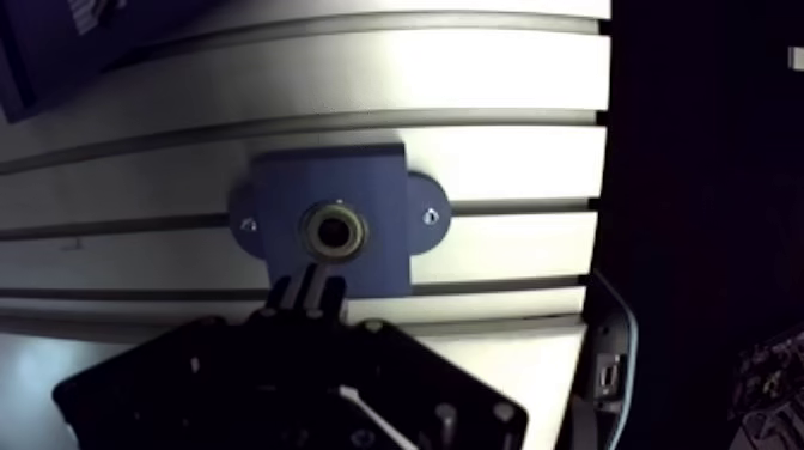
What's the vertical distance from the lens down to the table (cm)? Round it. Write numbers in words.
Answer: twenty-three centimetres
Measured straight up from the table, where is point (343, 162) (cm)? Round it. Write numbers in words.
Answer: two centimetres
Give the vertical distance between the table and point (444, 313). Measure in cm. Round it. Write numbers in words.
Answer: zero centimetres
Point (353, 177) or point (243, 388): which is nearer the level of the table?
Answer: point (353, 177)
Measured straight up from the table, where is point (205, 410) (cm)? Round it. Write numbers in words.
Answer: sixteen centimetres
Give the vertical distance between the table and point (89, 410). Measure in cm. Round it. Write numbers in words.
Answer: sixteen centimetres
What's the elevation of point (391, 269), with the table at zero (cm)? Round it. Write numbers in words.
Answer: two centimetres
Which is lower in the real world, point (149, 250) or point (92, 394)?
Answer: point (149, 250)
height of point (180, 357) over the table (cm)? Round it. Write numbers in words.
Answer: fourteen centimetres
